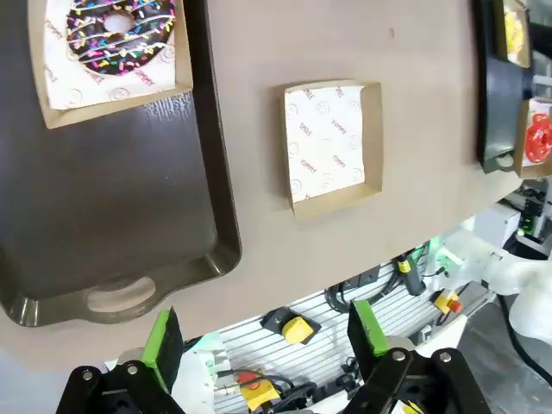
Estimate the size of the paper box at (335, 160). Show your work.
True span ≈ 15.2 cm
Opposite edges: (331, 81), (338, 208)
Span in the image = √((338 − 331)² + (208 − 81)²) = 127 px
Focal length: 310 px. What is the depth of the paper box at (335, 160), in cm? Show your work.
Distance = focal length × true span / span in the image = 310 × 15.2 / 127 = 37.1 cm
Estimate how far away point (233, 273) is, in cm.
37.2
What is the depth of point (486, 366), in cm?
298.4
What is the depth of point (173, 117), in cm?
27.9
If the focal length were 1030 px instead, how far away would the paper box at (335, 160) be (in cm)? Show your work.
Distance = focal length × true span / span in the image = 1030 × 15.2 / 127 = 123.3 cm
